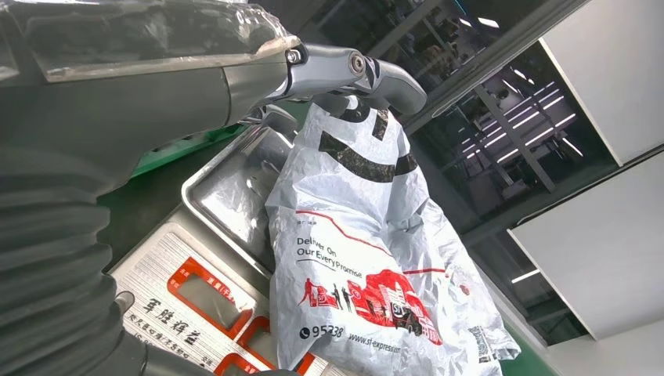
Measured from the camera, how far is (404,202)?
1.445 feet

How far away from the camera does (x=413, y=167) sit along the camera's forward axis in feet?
1.43

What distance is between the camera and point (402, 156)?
0.42 meters
